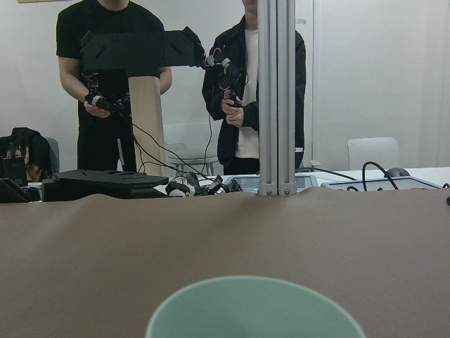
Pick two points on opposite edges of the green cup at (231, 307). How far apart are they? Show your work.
True size ~ 15.6 cm
Opposite edges: (158, 307), (340, 307)
Apparent size = 340 - 158 = 182 px
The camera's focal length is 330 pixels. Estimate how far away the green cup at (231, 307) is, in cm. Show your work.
Distance = focal length * true size / apparent size = 330 * 15.6 / 182 = 28.3 cm
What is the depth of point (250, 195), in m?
0.619
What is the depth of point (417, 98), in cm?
244.5
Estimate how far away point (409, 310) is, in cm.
26.6
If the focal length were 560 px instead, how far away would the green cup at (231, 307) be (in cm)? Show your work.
Distance = focal length * true size / apparent size = 560 * 15.6 / 182 = 48.0 cm
